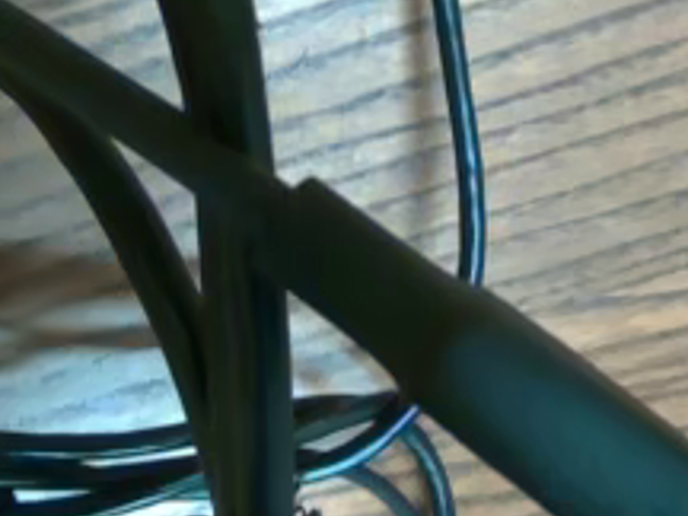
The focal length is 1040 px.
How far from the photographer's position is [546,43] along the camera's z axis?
0.674ft

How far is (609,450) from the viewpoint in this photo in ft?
0.21

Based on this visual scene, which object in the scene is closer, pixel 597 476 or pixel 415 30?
pixel 597 476

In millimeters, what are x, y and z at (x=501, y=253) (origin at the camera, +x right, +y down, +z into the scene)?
(32, -1, 220)

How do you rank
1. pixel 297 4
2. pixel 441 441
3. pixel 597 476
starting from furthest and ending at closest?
pixel 441 441
pixel 297 4
pixel 597 476

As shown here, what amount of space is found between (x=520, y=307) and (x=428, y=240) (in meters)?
0.03

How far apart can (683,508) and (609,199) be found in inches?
6.52

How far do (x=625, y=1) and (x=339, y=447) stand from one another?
106mm

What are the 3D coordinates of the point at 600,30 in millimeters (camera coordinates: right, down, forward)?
(50, -45, 207)

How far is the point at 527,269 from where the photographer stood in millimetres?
222

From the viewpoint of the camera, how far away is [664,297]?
0.766 feet

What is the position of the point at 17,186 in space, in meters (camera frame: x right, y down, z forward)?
(-0.061, -0.013, 0.189)

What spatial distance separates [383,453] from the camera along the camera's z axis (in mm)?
230

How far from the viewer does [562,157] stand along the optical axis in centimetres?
21.5

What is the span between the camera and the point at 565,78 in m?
0.21

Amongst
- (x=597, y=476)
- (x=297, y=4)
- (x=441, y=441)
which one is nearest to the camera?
(x=597, y=476)

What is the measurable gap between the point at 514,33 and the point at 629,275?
61 mm

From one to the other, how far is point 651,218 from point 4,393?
139 millimetres

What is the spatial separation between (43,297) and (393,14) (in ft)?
0.28

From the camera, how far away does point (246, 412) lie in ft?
0.28

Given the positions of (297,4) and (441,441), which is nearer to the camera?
(297,4)

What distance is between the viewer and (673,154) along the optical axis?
8.72 inches
